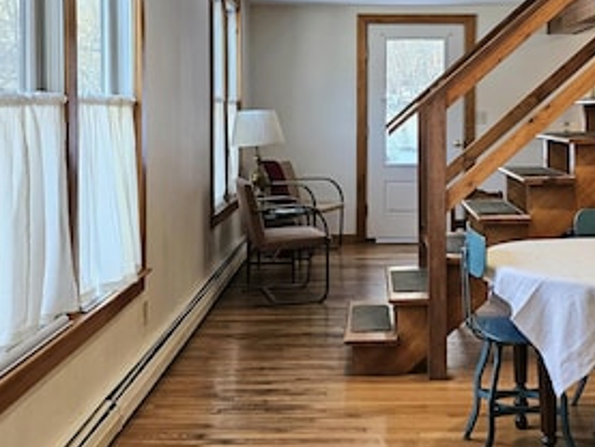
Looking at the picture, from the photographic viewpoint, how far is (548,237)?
3.98 meters

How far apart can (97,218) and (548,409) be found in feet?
6.04

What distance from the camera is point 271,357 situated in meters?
4.52

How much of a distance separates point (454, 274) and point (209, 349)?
149cm

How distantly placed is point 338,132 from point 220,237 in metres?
2.35

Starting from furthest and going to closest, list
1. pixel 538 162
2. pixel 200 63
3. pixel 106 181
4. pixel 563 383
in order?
pixel 538 162, pixel 200 63, pixel 106 181, pixel 563 383

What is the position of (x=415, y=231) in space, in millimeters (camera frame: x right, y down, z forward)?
(1179, 64, 7970)

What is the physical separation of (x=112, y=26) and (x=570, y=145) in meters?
2.29

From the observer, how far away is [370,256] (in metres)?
7.35

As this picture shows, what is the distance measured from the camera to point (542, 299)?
275cm

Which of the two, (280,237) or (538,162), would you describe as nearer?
(280,237)

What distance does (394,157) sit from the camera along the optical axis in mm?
7912

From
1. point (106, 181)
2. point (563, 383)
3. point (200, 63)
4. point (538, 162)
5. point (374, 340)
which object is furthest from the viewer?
point (538, 162)

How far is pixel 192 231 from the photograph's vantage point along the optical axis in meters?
5.10

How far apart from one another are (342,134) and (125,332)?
15.2ft

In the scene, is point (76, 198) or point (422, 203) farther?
point (422, 203)

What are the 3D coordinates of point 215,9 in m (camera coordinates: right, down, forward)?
(-0.60, -1.59, 5.90)

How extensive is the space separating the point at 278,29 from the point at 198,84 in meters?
2.92

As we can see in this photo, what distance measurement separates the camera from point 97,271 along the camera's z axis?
3.29 meters

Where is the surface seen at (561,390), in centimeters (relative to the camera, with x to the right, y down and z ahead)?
(88, 55, 268)

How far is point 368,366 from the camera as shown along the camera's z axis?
416 centimetres

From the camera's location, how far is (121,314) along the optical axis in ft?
12.0
